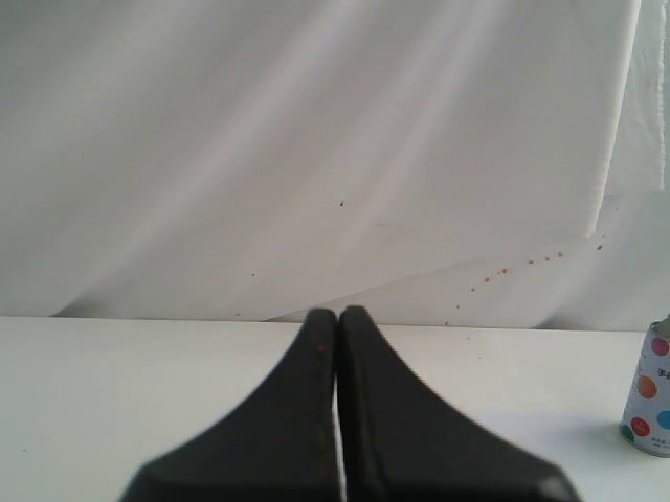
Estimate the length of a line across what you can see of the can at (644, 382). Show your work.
True size ≈ 12.7 cm
Edge pixels: (644, 337), (644, 452)
Size in the image = 452 - 337 = 115 px
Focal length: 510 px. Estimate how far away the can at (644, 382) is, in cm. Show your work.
Depth = focal length · true size / size in the image = 510 · 12.7 / 115 = 56.3 cm
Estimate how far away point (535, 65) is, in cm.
66.8
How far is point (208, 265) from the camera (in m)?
0.740
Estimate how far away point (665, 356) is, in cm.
52.2
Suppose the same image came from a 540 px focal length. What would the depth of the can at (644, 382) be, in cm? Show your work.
Depth = focal length · true size / size in the image = 540 · 12.7 / 115 = 59.6 cm
